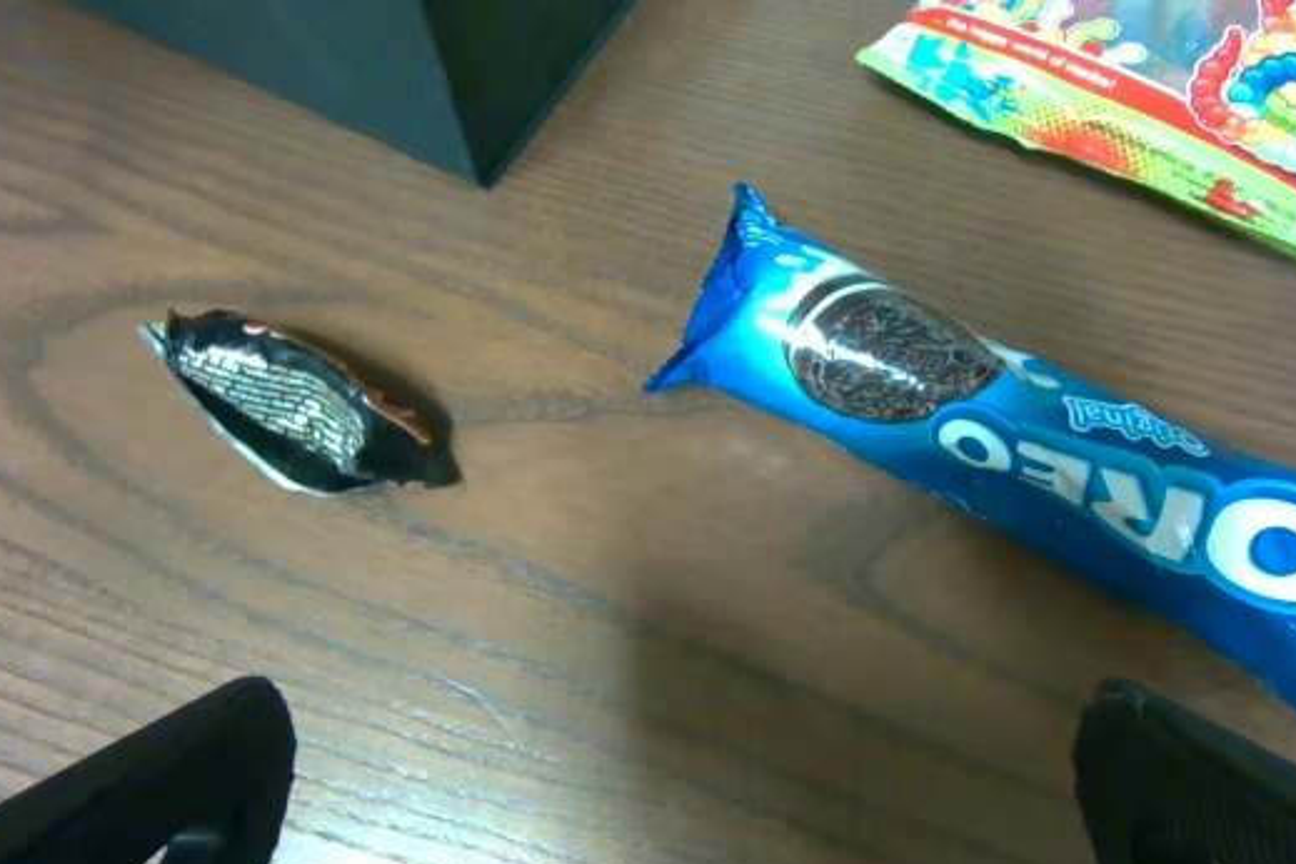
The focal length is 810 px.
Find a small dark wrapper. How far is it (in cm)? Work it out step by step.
Pixel: (328, 438)
Edges: (151, 343), (437, 486)
Size in pixels = sqrt((437 - 151)^2 + (486 - 343)^2) = 320 px
Physical size: about 7.8 cm
Distance = focal length * physical size / size in pixels = 810 * 7.8 / 320 = 19.7 cm
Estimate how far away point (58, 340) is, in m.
0.227
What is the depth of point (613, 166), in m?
0.250
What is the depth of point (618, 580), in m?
0.203
